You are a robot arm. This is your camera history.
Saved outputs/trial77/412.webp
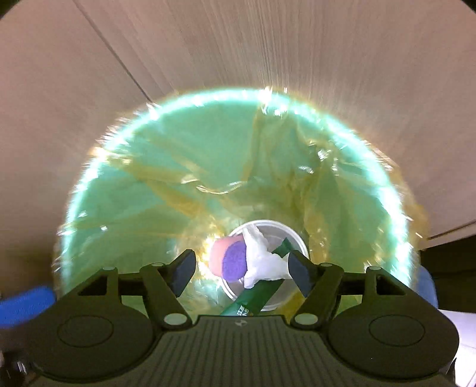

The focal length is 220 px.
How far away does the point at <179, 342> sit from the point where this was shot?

43 millimetres

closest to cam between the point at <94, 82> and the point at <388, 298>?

the point at <388, 298>

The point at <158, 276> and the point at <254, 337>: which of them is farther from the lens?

the point at <158, 276>

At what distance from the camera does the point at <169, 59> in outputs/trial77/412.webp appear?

210 millimetres

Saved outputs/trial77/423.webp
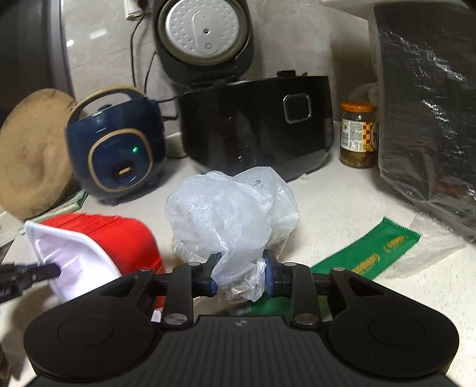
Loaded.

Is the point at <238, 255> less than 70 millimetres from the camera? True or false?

false

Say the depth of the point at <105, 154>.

322 millimetres

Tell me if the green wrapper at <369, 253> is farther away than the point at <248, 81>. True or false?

false

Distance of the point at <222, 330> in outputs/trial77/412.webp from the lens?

49 millimetres

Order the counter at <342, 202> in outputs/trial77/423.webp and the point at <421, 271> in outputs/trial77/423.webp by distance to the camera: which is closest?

the point at <421, 271> in outputs/trial77/423.webp

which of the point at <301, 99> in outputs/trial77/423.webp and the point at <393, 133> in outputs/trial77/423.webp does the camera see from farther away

the point at <301, 99> in outputs/trial77/423.webp

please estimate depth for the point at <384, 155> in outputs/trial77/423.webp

249 millimetres

